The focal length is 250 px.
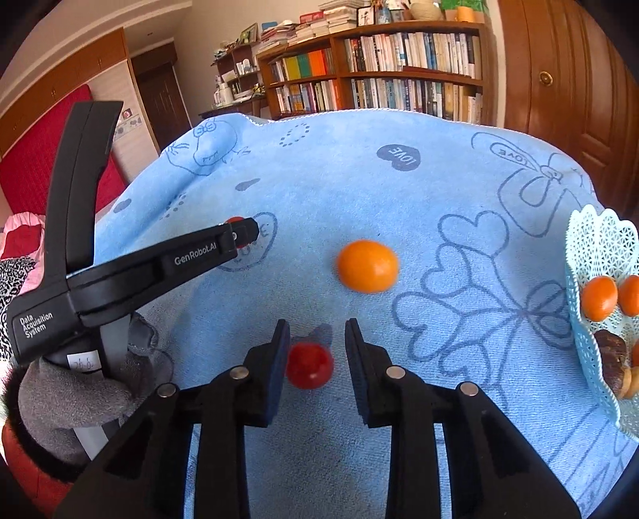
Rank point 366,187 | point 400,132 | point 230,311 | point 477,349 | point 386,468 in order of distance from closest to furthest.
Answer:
point 386,468
point 477,349
point 230,311
point 366,187
point 400,132

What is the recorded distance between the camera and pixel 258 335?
0.164 m

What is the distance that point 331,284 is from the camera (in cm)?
18.3

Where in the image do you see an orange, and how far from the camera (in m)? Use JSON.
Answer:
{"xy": [368, 266], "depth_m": 0.156}

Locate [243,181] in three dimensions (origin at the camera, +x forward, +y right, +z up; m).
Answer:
(0.323, -0.105, 0.116)

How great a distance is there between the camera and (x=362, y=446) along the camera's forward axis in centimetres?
10.4

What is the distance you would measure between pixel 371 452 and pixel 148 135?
3845 millimetres

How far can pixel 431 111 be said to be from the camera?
909mm

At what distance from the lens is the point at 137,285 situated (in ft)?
0.231

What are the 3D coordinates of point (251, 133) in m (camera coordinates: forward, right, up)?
(0.452, -0.139, 0.273)

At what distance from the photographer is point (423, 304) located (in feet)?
0.511

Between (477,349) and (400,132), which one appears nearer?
(477,349)

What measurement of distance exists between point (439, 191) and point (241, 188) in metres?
0.248

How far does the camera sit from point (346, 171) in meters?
0.289

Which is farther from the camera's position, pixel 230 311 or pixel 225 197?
pixel 225 197

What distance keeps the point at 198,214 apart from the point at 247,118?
1.012ft

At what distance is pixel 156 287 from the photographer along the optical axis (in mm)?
78

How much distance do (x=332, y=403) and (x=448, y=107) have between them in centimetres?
119.6
